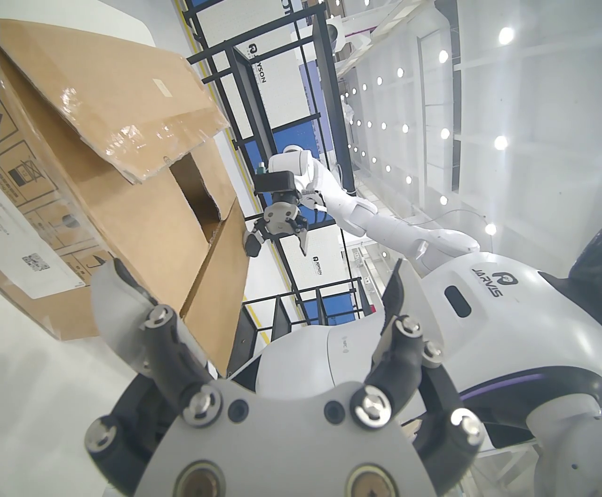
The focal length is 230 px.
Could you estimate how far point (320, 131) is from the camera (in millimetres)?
2853

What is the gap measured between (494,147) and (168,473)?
5.409 m

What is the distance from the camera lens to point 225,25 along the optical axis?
2.247 metres

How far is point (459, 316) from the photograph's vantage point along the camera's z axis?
35.6 cm

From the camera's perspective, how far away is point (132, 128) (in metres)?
0.162

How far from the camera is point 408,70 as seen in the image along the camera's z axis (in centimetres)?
463.6

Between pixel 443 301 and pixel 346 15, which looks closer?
pixel 443 301

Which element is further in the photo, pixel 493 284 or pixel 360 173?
pixel 360 173

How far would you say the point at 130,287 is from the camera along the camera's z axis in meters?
0.084

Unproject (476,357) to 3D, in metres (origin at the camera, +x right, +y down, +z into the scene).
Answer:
(0.275, 0.153, 0.311)

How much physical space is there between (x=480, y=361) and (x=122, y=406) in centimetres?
42.3

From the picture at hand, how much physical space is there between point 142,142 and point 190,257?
122 millimetres

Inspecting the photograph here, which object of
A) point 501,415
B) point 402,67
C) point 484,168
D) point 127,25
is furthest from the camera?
point 402,67

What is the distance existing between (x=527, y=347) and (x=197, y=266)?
44.2 cm

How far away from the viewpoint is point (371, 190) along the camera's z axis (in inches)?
248.76

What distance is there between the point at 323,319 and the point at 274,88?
2.652 meters

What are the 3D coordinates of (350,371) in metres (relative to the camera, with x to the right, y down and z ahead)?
(0.122, 0.230, 0.430)

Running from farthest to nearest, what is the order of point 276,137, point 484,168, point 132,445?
1. point 484,168
2. point 276,137
3. point 132,445

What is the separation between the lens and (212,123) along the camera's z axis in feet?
1.006

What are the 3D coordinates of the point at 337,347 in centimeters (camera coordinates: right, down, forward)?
(10.6, 20.0, 47.3)

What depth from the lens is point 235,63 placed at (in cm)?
79.7

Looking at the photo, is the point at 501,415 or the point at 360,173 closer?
the point at 501,415

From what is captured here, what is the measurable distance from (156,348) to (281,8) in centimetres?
327.6
